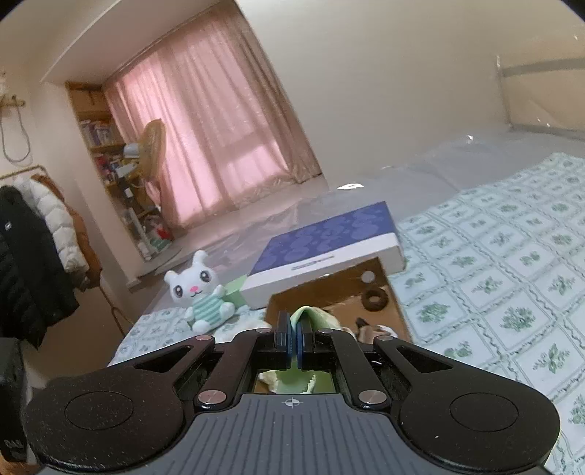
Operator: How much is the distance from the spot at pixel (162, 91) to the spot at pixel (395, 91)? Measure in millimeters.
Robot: The spot at pixel (162, 91) and the spot at pixel (395, 91) sit about 1847 millimeters from each other.
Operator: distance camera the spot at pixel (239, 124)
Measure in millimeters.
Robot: As far as I can tell, the spot at pixel (239, 124) is 1946 millimeters from the camera.
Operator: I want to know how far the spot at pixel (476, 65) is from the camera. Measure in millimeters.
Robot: From where the picture was taken, the spot at pixel (476, 65) is about 994 millimeters away.
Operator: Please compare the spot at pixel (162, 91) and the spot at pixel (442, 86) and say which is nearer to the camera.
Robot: Of the spot at pixel (162, 91) and the spot at pixel (442, 86), nearest the camera position is the spot at pixel (442, 86).
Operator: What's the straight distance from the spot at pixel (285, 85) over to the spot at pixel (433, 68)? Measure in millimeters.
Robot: Between the spot at pixel (285, 85) and the spot at pixel (433, 68), the distance is 799 millimeters.
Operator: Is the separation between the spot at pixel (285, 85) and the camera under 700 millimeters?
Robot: no
